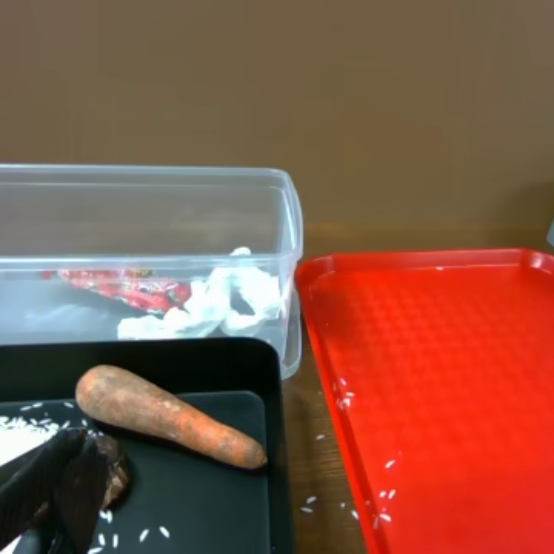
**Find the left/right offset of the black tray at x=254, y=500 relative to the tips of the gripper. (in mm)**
49 millimeters left

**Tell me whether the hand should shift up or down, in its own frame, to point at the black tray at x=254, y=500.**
down

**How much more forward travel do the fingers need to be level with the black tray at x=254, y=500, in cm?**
12.5 centimeters

